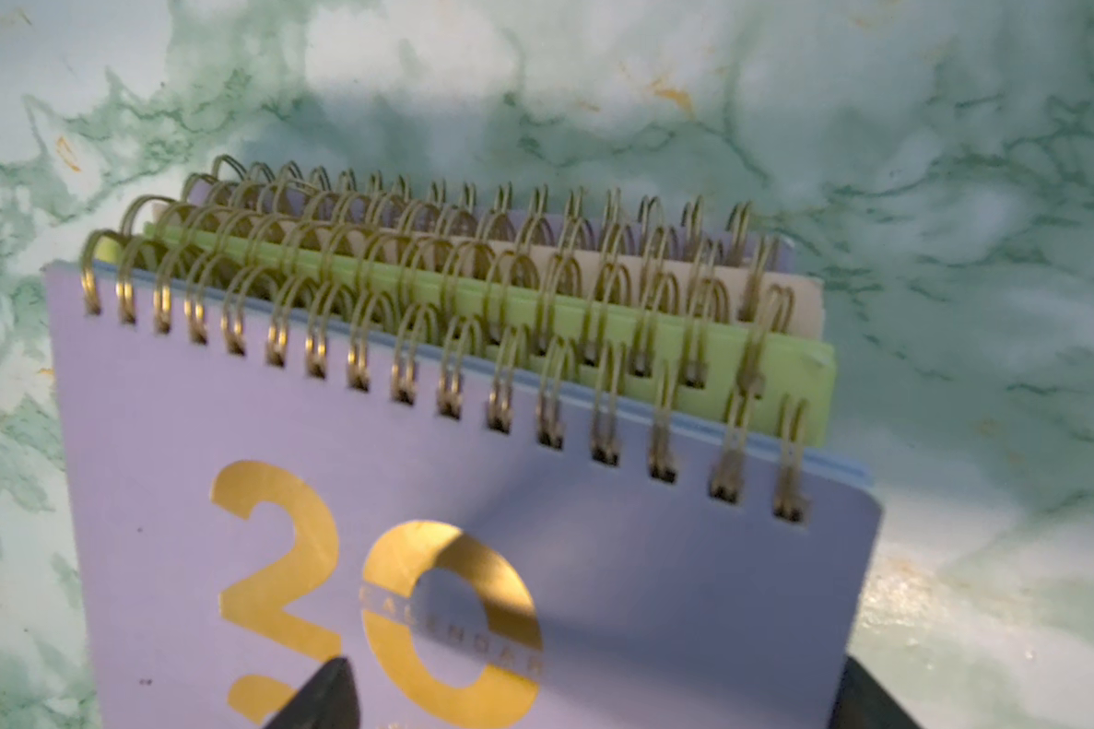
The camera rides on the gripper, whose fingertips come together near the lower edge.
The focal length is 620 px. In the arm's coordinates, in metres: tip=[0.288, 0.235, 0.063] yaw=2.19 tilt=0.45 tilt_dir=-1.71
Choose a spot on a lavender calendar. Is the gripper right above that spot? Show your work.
Lavender calendar: pixel (657, 584)
Where the gripper would land: (578, 687)
Gap right in the image ≈ 0.013 m
Gap up in the image ≈ 0.019 m
Image right, in the arm's axes = (cos(yaw), sin(yaw)) = (cos(2.19), sin(2.19)) = (-0.580, 0.814)
Image up, in the arm's axes = (-sin(yaw), cos(yaw)) = (-0.814, -0.580)
Move = gap right × image right + gap up × image up = 0.013 × (-0.580, 0.814) + 0.019 × (-0.814, -0.580) = (-0.023, 0.000) m
Goal = tip + move = (0.288, 0.235) + (-0.023, 0.000) = (0.265, 0.235) m
Distance to move = √((-0.023)² + 0.000²) = 0.023 m
Lined up (within 0.02 m)? 0.023 ≥ 0.02, so no
